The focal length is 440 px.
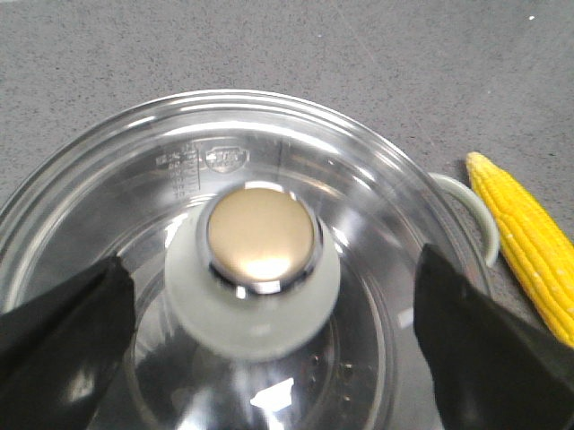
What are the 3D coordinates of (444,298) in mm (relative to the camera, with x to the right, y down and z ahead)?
(33, 22, 94)

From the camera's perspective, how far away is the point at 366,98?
1.559 ft

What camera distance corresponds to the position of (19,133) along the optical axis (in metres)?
0.387

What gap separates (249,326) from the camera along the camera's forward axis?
0.520 ft

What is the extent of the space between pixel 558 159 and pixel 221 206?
0.437m

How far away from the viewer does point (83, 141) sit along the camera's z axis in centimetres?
23.5

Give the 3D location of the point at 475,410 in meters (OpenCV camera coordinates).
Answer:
(0.035, 0.040, 0.081)

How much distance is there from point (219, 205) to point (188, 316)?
1.68 inches

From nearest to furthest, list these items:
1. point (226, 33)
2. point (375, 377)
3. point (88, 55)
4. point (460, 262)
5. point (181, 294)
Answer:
point (181, 294), point (460, 262), point (375, 377), point (88, 55), point (226, 33)

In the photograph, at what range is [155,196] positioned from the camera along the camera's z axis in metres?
0.271

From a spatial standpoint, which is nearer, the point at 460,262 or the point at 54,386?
the point at 54,386

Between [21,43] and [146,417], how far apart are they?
390 millimetres

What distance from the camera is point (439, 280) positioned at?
96 millimetres

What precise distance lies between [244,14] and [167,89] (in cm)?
15.0

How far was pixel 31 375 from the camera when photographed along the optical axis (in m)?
0.069

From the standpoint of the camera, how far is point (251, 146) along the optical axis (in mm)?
274

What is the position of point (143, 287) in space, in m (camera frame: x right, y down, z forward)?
(-0.089, 0.056, 0.271)

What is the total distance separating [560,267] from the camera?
13.50 inches

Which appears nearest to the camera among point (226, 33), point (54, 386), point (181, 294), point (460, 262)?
point (54, 386)

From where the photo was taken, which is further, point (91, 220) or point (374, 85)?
point (374, 85)

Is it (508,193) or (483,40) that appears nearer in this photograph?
(508,193)

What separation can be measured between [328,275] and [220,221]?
0.163 ft

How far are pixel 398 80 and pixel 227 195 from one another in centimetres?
38.9
